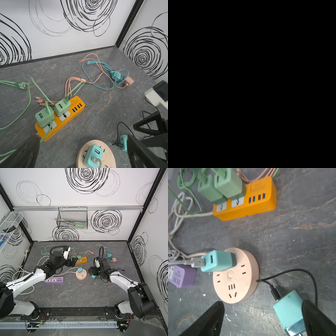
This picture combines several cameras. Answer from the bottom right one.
Determine the lateral and vertical displacement of the end effector required to align it with the charger @ [218, 261] in the gripper's frame. I need it in centimeters. No need to be exact.
7 to the left and 1 up

Robot, how far forward along the tool axis is the round hub @ [241, 287] from your fingertips? I need it in centimeters. No need to be exact.
6

The charger @ [218, 261] is how far from the camera? I need it in centimeters. No need to be exact.
15

How far left or right of the fingertips is the round hub @ [241, 287]? I need it in centimeters. No need to be exact.
4 to the left

